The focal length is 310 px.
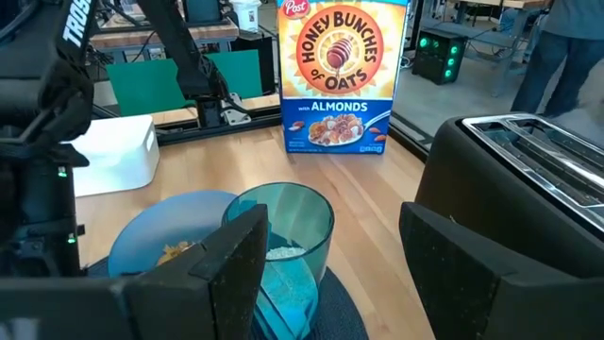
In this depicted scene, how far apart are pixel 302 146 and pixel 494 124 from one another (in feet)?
1.14

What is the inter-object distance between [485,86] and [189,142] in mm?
3396

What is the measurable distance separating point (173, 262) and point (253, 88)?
1893 mm

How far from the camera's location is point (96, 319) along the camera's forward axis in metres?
0.04

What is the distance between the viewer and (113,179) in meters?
0.51

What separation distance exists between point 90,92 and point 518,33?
11.192 feet

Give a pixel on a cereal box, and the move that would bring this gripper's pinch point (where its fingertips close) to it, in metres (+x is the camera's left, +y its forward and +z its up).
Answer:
(342,76), offset (-0.061, 0.419, 0.177)

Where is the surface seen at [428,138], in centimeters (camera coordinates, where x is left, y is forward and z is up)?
(-96.9, 230.6, 22.2)

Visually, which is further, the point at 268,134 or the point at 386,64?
the point at 268,134

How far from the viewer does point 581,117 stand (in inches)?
100.80

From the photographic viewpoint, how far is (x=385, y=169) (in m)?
0.57

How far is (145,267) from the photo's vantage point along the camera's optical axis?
0.36 m

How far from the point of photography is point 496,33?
2856 millimetres

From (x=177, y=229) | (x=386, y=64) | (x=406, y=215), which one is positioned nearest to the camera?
(x=406, y=215)

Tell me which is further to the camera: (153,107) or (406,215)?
(153,107)

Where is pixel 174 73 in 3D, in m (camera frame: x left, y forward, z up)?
(0.688, 1.654, 0.513)

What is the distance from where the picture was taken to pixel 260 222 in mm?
91

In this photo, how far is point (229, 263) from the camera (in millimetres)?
67
